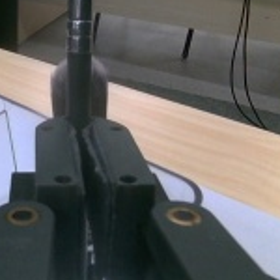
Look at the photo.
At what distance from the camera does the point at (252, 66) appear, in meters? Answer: Approx. 1.73 m
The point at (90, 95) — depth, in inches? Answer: Approx. 4 in
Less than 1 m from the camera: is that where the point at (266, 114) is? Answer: No
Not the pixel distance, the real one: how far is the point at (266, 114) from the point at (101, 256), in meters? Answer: Approx. 1.48 m
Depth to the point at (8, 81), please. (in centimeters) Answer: Approx. 39 cm
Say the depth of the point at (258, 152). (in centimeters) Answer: Approx. 33 cm
